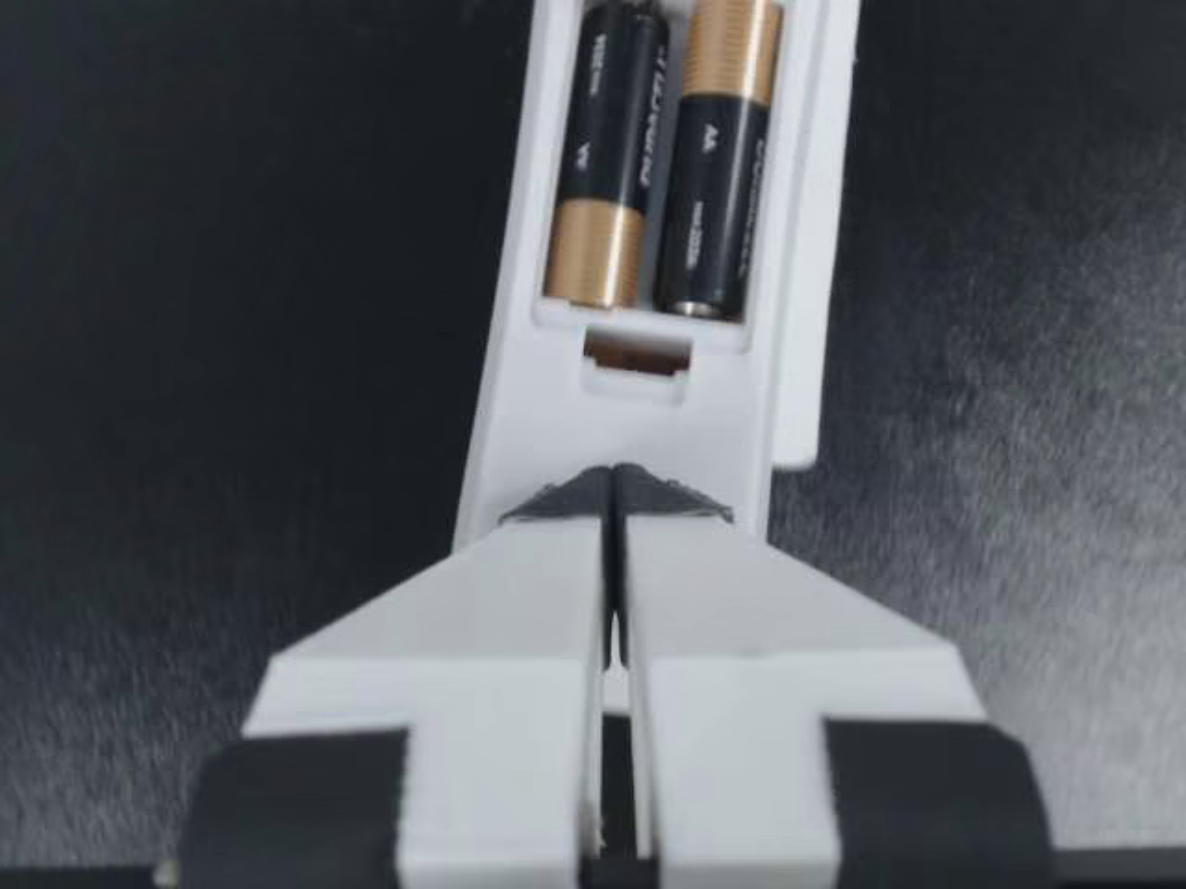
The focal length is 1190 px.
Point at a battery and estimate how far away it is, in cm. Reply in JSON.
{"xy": [606, 167], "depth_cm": 16.5}
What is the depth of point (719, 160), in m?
0.170
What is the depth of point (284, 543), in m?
0.192
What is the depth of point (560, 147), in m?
0.169
